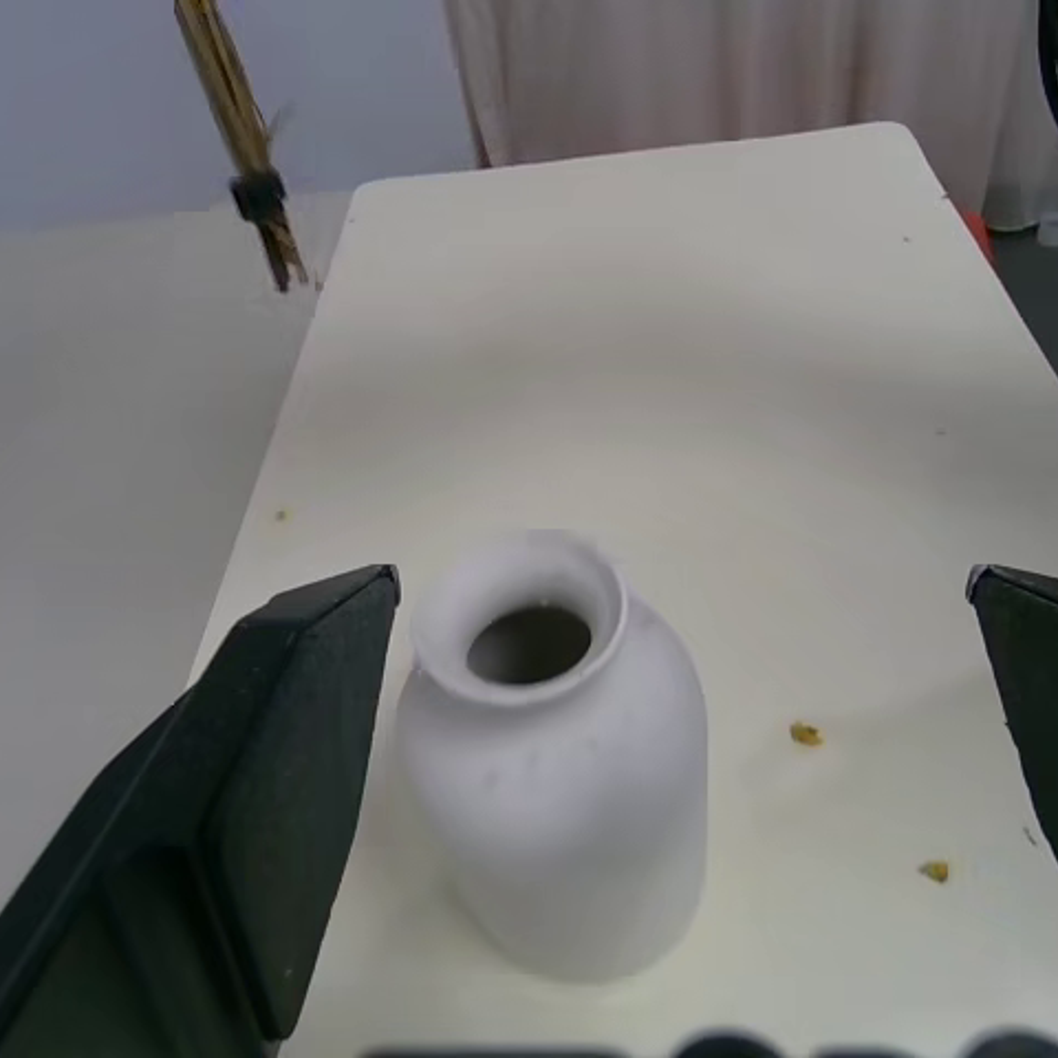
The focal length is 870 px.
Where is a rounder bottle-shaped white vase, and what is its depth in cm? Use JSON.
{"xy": [549, 715], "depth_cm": 18.1}
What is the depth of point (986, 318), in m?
0.45
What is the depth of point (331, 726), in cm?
7.9
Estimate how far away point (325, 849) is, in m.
0.08
